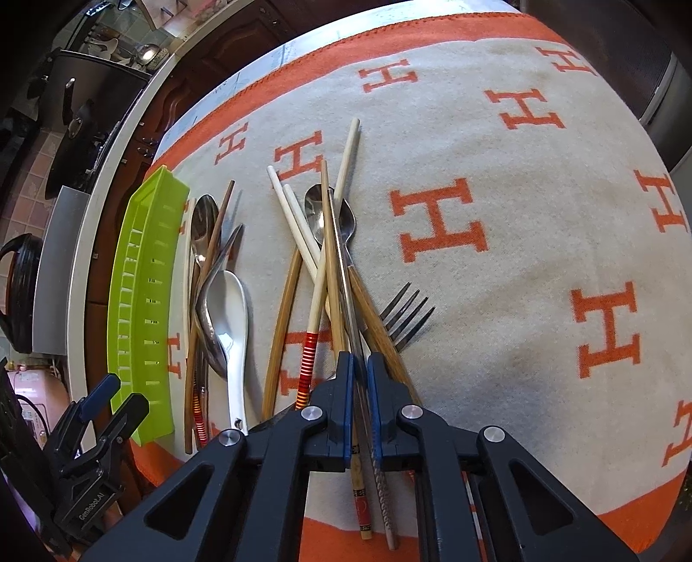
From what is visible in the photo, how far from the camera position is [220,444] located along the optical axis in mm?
60

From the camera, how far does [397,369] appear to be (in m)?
0.125

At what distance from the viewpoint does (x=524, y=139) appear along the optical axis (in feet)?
0.389

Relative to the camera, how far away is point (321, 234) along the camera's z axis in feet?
0.498

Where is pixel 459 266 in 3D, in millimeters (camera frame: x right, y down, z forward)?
(51, -16, 128)

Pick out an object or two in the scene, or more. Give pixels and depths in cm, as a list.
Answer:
- metal chopstick [343,278]: 13.8 cm
- cloth [497,182]: 12.4 cm

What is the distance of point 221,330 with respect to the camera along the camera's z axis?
0.163m

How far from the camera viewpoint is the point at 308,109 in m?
0.189

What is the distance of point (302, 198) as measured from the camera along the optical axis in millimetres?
173

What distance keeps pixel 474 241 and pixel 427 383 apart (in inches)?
3.00

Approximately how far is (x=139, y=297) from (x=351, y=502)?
0.250m

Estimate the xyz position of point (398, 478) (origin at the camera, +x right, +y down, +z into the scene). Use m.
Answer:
(0.022, 0.101, 0.122)

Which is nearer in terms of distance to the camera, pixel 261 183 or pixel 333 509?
pixel 333 509

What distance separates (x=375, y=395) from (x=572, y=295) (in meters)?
0.109

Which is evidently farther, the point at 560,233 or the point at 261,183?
the point at 261,183

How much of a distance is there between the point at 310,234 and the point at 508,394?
0.461ft

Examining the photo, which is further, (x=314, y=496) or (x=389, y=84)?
(x=389, y=84)

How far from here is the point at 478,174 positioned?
0.129 m
